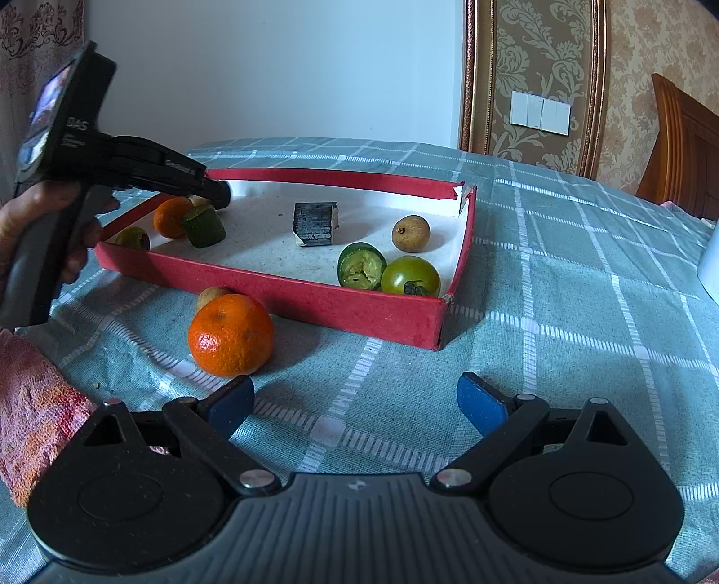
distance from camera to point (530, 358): 0.172 metres
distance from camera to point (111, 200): 0.203 metres
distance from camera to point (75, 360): 0.166 metres
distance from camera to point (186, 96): 0.806 metres
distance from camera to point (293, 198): 0.351 metres
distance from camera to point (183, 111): 0.836 metres
